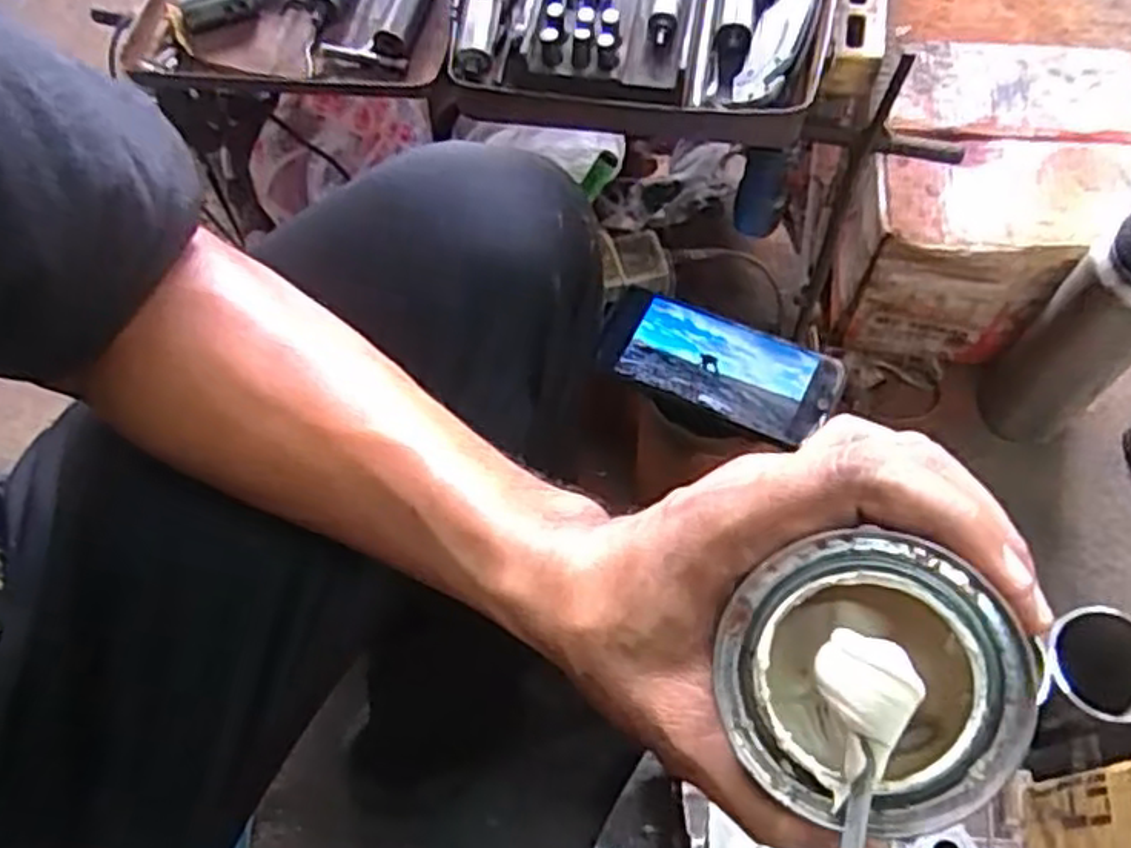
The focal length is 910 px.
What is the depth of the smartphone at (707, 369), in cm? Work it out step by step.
Edges: (604, 323), (836, 411)
True size across the view ≈ 17.2 cm
Size in the image = √((836 - 604)² + (411 - 323)²) = 248 px
Distance from the camera = focal length × true size / size in the image = 910 × 17.2 / 248 = 63.1 cm
